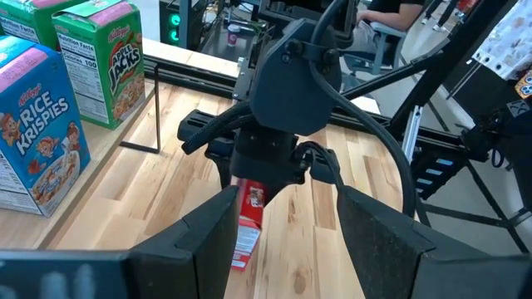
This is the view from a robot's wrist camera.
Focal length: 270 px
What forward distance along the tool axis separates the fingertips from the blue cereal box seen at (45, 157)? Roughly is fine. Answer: About 10 centimeters.
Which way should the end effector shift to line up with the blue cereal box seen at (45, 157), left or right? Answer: Left.
